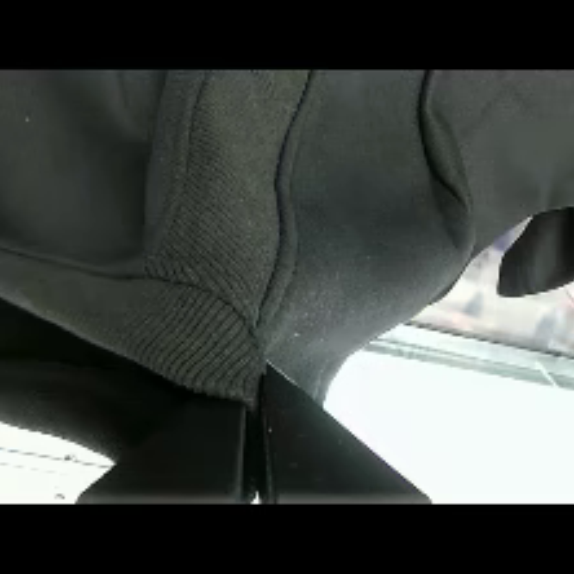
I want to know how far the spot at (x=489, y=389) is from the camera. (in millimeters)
459 millimeters
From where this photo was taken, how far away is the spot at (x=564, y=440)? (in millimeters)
475 millimeters
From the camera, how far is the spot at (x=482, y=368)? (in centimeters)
45.2 centimeters
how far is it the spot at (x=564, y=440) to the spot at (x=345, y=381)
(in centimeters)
18.1 centimeters
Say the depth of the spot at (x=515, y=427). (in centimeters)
47.2 centimeters
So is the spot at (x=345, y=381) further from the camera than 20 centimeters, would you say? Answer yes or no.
yes
